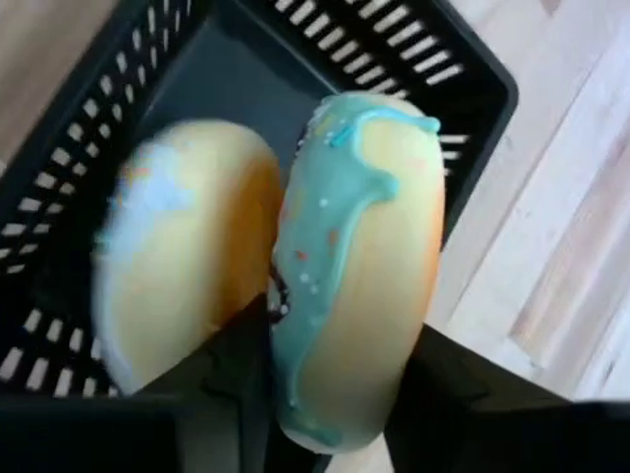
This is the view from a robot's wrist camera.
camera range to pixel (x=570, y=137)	0.25 m
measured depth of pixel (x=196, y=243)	0.10 m
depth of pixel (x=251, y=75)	0.16 m
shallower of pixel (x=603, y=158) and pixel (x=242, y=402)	pixel (x=242, y=402)
